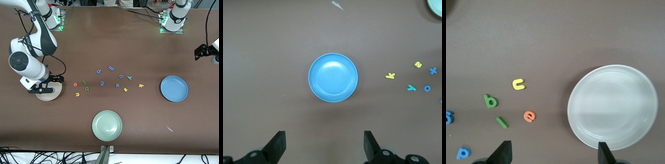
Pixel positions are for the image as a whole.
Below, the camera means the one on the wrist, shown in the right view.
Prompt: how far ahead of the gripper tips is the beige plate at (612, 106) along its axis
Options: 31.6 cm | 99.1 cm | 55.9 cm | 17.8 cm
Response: 17.8 cm

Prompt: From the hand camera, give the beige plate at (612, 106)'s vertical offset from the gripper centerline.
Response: 0.4 cm up

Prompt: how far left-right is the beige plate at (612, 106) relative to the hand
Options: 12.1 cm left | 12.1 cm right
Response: 12.1 cm right

